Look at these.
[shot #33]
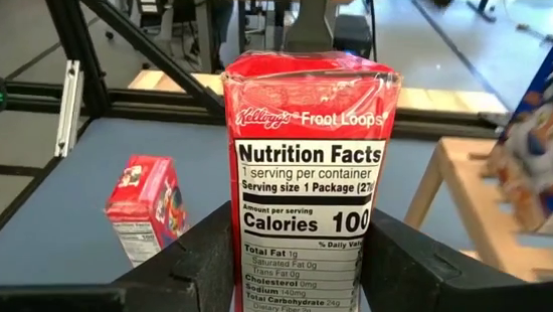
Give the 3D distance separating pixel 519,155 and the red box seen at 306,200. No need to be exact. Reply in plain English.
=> The direct distance between pixel 519,155 and the red box seen at 306,200 works out to 0.21 m.
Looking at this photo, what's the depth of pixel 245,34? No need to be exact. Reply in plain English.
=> In camera coordinates, pixel 245,34 has a depth of 2.66 m.
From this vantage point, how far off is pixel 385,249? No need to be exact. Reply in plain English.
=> Pixel 385,249 sits 0.08 m from the camera.
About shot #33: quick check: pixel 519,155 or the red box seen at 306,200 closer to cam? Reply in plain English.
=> Between the red box seen at 306,200 and pixel 519,155, the nearer to the camera turns out to be the red box seen at 306,200.
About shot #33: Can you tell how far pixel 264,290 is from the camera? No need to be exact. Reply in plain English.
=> Seen from the camera, pixel 264,290 lies at a depth of 0.09 m.
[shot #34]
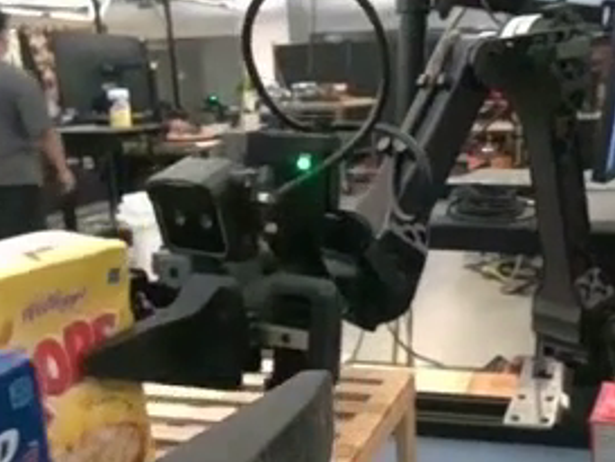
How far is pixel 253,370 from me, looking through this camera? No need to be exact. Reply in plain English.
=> The photo places pixel 253,370 at a depth of 0.38 m.
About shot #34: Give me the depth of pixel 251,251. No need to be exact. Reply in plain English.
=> The camera is separated from pixel 251,251 by 0.41 m.
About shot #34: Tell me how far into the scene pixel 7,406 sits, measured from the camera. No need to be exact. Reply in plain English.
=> Along the camera's viewing axis, pixel 7,406 is 0.21 m out.
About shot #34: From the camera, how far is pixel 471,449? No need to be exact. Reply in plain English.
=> The camera is separated from pixel 471,449 by 0.70 m.
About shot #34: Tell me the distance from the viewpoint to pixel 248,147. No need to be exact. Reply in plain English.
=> Pixel 248,147 sits 0.45 m from the camera.
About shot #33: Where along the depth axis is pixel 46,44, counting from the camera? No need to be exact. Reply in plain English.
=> Pixel 46,44 lies at roughly 2.71 m from the camera.
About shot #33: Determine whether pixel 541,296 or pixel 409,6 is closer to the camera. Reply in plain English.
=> Pixel 541,296 and pixel 409,6 differ in depth, and the closer of them is pixel 541,296.
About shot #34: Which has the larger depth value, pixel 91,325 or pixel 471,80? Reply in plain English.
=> Comparing pixel 91,325 with pixel 471,80, the object at greater depth is pixel 471,80.
